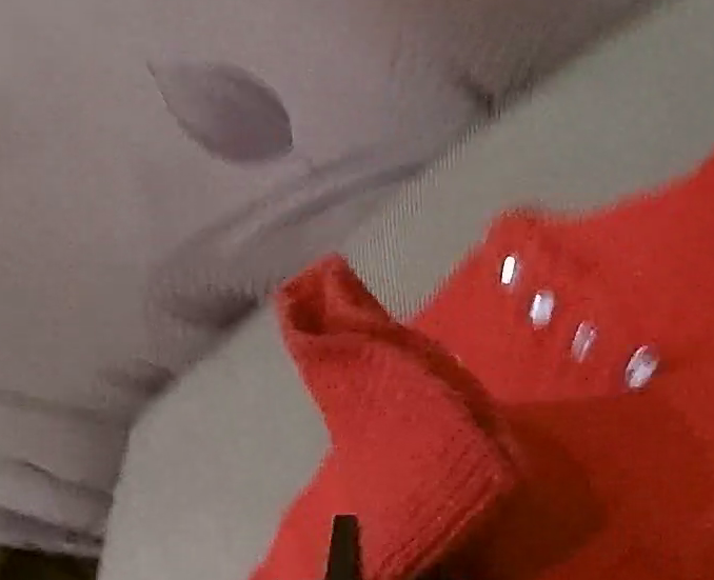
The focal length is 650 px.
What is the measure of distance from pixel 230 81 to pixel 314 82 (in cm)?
4.2

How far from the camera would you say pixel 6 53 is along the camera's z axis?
27.5 centimetres

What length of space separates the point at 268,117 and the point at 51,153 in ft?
0.408

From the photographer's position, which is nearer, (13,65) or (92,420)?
(13,65)

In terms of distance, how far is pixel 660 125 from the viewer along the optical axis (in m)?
0.207

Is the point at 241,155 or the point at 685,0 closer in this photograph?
the point at 685,0

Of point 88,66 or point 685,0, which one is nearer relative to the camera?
point 685,0

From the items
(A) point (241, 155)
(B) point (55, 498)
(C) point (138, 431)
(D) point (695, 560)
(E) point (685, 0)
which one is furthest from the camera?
(B) point (55, 498)

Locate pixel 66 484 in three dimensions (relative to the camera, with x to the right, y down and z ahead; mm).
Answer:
(-331, 212, 656)

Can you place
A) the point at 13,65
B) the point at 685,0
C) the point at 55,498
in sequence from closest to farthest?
the point at 685,0 < the point at 13,65 < the point at 55,498

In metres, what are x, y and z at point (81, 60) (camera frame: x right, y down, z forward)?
(-0.136, -0.117, 0.287)

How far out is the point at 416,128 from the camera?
31.9 centimetres

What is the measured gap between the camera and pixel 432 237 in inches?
11.75

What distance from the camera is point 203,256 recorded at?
0.403 metres

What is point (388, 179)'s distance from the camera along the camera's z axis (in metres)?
0.355

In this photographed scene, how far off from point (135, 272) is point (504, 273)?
0.271 m

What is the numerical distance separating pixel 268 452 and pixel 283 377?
0.147 feet

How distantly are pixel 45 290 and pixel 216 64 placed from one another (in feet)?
0.723

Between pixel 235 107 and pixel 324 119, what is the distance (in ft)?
0.152

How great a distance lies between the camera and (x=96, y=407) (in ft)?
1.836

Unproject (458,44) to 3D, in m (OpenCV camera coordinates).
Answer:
(0.041, -0.104, 0.255)

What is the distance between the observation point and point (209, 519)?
0.377 meters

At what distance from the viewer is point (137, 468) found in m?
0.533
